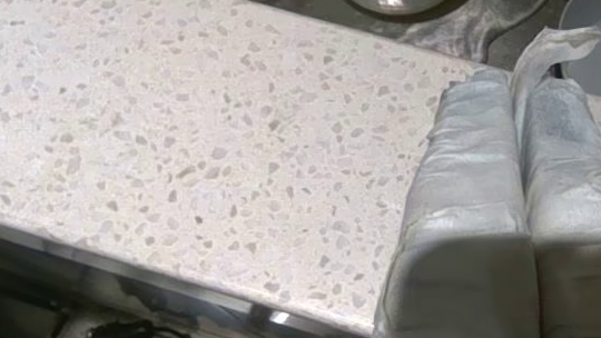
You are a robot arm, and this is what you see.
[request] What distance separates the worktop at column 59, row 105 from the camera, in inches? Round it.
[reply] approximately 10 inches
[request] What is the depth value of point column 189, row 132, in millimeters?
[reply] approximately 240 millimeters
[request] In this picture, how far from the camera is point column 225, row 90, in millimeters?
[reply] approximately 244 millimeters
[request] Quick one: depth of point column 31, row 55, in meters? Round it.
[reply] approximately 0.26 meters
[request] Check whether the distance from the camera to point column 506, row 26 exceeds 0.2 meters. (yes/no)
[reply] yes
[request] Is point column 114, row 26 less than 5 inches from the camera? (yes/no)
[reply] no
